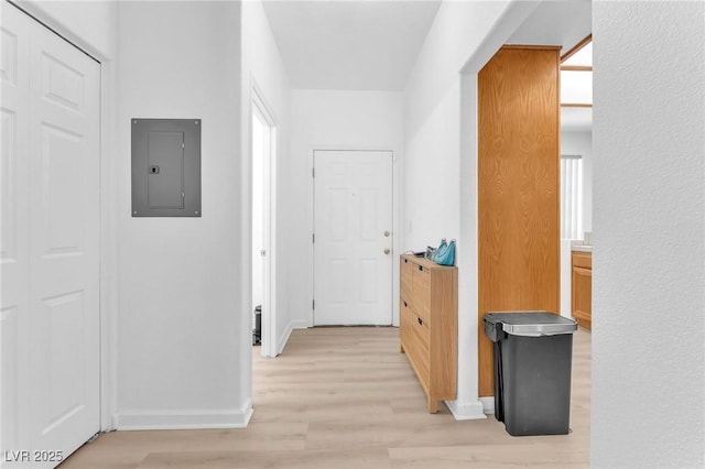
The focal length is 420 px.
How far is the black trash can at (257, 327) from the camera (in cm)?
402.0
